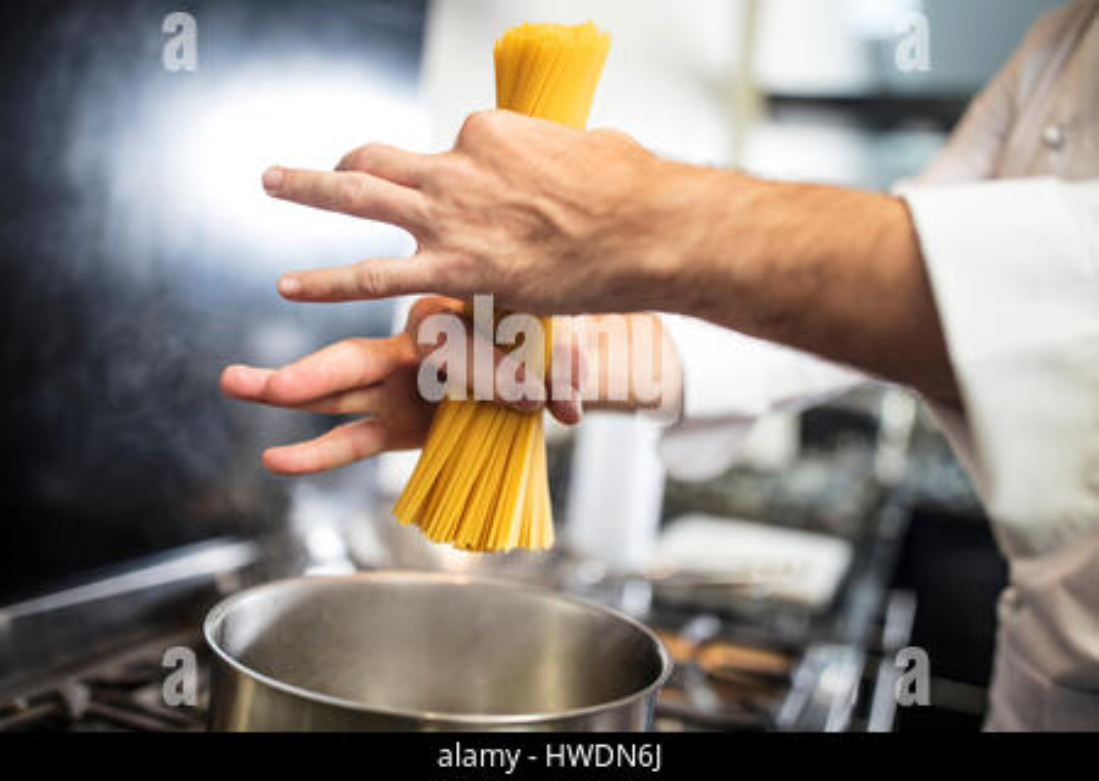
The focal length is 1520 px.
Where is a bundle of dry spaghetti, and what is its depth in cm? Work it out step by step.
Pixel: (477, 433)
Edges: (472, 550), (560, 28)
Apparent span = √((560 - 472)² + (550 - 28)²) = 529 px
Real span ≈ 26.7 cm
Distance = focal length × real span / apparent span = 1520 × 26.7 / 529 = 76.7 cm
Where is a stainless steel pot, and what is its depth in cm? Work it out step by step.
Pixel: (426, 660)
Edges: (211, 645), (670, 665)
Apparent span = √((670 - 211)² + (665 - 645)²) = 459 px
Real span ≈ 23.3 cm
Distance = focal length × real span / apparent span = 1520 × 23.3 / 459 = 77.2 cm
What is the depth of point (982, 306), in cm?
68.1
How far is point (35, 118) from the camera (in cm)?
96.4
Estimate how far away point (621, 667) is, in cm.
74.8
